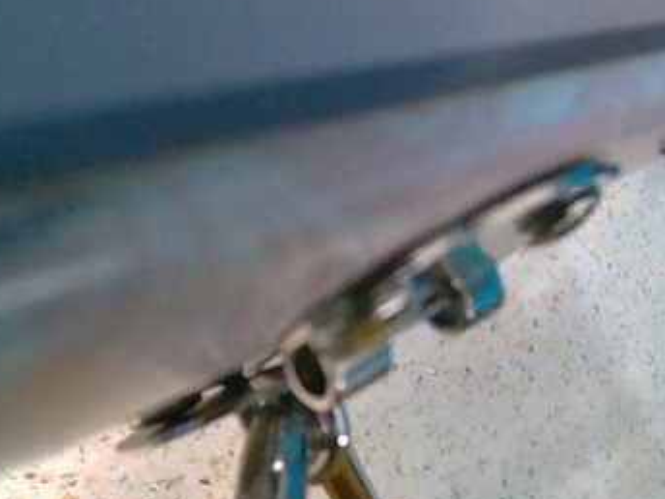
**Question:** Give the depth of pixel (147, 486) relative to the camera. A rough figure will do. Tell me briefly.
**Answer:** It's roughly 17 cm from the lens.

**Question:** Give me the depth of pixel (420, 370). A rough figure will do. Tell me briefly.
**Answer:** Estimated at 24 cm.

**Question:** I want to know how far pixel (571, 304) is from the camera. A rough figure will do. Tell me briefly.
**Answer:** Depth: 31 cm.

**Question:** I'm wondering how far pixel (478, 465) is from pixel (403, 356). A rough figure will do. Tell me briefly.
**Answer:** Close to 6 cm.

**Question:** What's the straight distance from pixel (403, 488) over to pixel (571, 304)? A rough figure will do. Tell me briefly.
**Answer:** Estimated: 12 cm.

